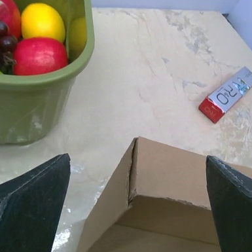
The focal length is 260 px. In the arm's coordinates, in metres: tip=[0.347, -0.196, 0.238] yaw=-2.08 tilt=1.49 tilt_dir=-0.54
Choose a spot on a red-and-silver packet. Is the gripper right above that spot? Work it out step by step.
Red-and-silver packet: pixel (230, 95)
Where the gripper would land: (88, 225)
Gap right in the image ≈ 0.256 m
Gap up in the image ≈ 0.287 m
Image right, in the arm's axes = (cos(yaw), sin(yaw)) = (cos(-2.08), sin(-2.08)) = (-0.487, -0.873)
Image up, in the arm's axes = (-sin(yaw), cos(yaw)) = (0.873, -0.487)
Move = gap right × image right + gap up × image up = 0.256 × (-0.487, -0.873) + 0.287 × (0.873, -0.487) = (0.126, -0.363) m
Target = tip + move = (0.347, -0.196) + (0.126, -0.363) = (0.473, -0.559) m
Length of the move = √(0.126² + (-0.363)²) = 0.384 m
Lined up (within 0.02 m)? 0.384 ≥ 0.02, so no
